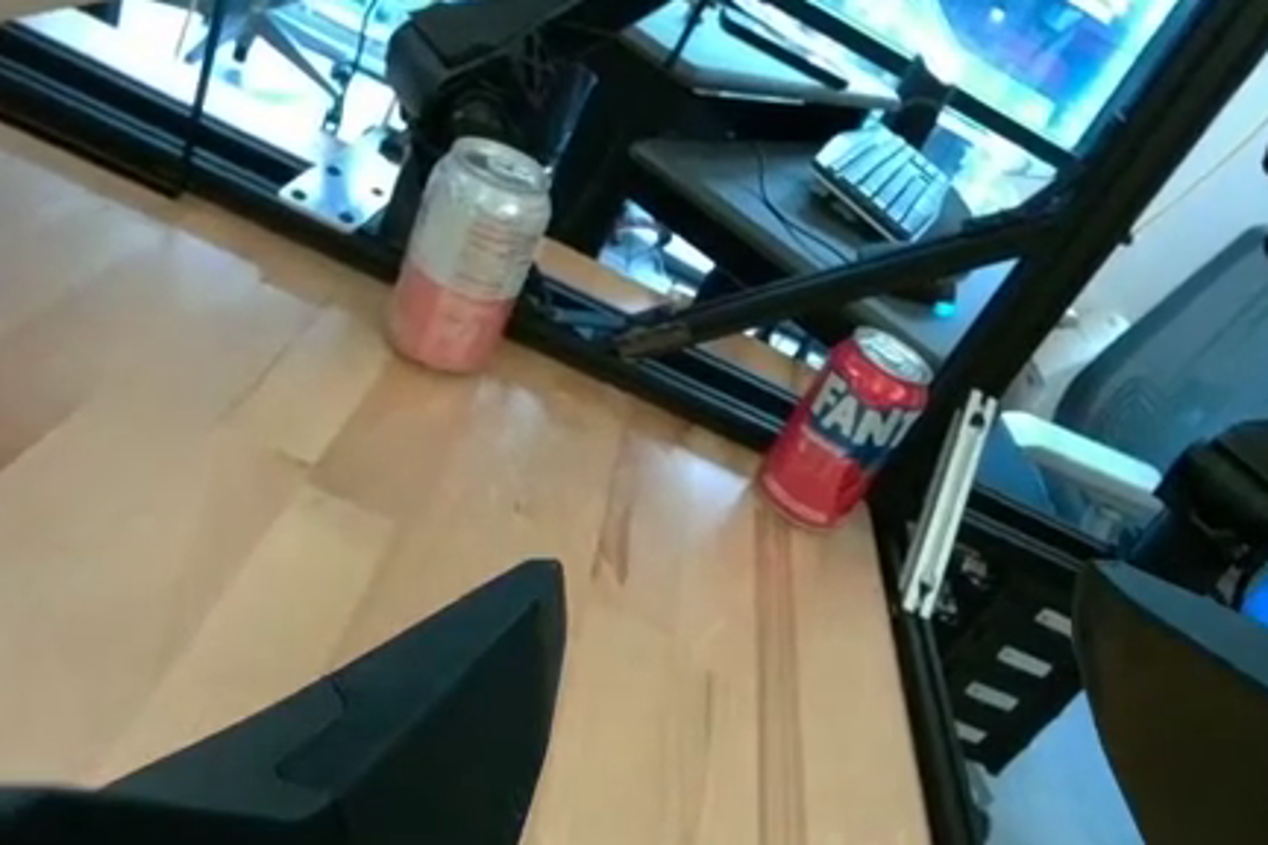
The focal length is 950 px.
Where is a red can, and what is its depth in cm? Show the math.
Pixel: (867, 397)
Edges: (787, 515), (901, 344)
Size in pixels = √((901 - 787)² + (515 - 344)²) = 206 px
True size ≈ 12.7 cm
Distance = focal length × true size / size in pixels = 950 × 12.7 / 206 = 58.6 cm
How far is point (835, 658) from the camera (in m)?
0.52
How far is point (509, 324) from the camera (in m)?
0.61
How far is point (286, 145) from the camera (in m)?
0.63
